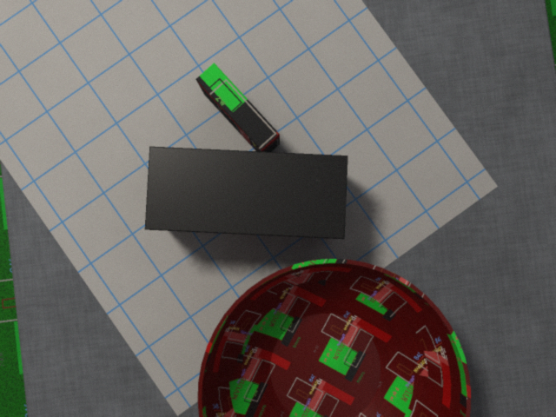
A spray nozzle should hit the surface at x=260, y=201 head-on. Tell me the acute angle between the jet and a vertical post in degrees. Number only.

0

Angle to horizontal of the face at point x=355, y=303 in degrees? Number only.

43

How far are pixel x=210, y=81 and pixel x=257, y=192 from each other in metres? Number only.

0.102

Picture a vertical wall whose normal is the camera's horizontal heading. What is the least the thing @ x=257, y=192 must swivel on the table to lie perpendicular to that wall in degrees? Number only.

84

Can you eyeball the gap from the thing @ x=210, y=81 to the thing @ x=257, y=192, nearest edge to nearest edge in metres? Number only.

0.005

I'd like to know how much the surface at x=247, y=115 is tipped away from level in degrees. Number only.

0

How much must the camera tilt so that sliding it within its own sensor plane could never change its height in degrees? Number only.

2

